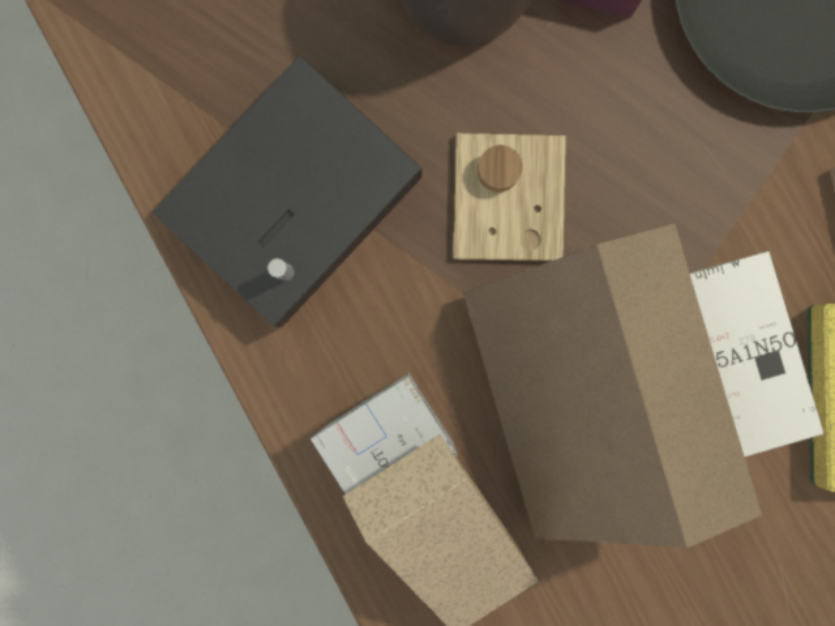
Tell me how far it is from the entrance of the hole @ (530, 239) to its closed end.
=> 0.3 centimetres
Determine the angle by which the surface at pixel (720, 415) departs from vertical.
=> 64°
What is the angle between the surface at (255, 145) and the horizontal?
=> 0°
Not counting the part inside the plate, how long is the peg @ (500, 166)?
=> 1.7 centimetres
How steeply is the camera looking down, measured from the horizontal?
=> 88°
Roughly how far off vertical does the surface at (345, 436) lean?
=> 90°
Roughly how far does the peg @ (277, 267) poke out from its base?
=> 3.8 centimetres
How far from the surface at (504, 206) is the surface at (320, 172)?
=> 11.1 centimetres
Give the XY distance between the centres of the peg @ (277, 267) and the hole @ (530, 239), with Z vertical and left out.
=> 14.2 centimetres
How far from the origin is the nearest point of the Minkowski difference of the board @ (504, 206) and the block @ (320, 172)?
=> 2.0 centimetres
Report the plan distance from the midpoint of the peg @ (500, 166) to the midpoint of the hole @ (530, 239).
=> 4.5 centimetres
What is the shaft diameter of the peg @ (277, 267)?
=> 1.0 centimetres
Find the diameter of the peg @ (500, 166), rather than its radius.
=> 2.5 centimetres
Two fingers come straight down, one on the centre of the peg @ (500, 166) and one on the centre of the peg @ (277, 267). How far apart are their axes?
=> 13.7 centimetres
